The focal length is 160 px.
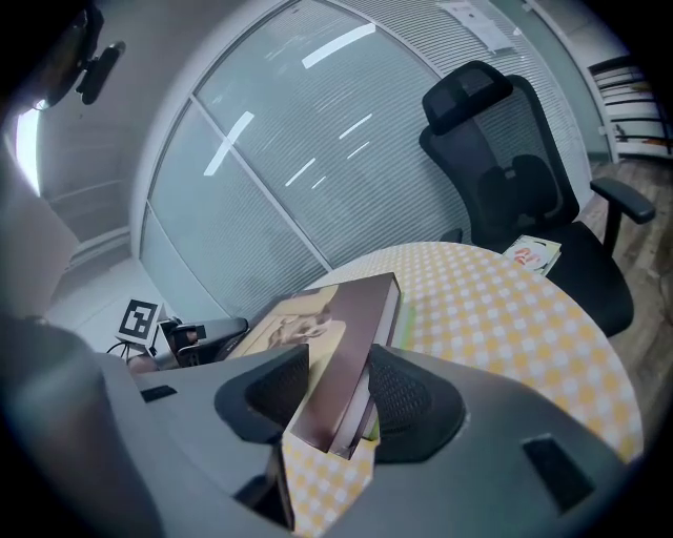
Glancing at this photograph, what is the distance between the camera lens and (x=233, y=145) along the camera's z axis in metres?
0.685

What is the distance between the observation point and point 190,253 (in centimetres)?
105.5

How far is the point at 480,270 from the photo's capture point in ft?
0.527

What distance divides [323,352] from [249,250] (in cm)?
100.5

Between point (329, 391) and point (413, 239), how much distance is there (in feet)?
2.632

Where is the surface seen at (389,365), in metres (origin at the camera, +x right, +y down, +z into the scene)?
(0.029, 0.054, 0.078)

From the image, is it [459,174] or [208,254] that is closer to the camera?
[459,174]

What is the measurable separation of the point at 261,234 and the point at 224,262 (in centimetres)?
42.1

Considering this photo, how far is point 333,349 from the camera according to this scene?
11.9 centimetres

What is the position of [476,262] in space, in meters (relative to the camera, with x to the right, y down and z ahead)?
(0.188, -0.009, 0.175)

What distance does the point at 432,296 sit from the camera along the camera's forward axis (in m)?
0.191

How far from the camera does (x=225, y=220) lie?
88.2cm

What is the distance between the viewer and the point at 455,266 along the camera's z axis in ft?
0.659

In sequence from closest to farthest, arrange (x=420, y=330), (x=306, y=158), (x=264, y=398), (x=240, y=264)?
(x=264, y=398)
(x=420, y=330)
(x=306, y=158)
(x=240, y=264)

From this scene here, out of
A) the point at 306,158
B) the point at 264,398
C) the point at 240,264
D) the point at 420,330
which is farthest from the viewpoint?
the point at 240,264

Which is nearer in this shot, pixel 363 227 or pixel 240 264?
pixel 363 227

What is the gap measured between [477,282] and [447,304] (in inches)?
1.82

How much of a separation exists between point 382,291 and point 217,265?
131.4 centimetres

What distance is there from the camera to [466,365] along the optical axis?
0.322ft

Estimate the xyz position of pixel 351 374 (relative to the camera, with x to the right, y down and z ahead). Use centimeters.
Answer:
(1.0, 7.5, 10.1)

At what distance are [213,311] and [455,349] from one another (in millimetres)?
1788

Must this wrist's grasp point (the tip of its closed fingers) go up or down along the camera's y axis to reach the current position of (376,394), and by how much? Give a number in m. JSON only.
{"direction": "down", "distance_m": 0.031}

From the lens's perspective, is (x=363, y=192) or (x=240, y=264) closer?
(x=363, y=192)

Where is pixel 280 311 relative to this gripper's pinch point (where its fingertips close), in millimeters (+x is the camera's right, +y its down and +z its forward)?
(-67, 2, 88)

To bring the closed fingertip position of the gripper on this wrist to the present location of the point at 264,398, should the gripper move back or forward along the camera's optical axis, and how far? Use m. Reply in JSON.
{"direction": "back", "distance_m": 0.047}

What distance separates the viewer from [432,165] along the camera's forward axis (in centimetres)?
59.8

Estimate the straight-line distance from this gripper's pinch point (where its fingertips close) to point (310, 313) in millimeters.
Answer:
56
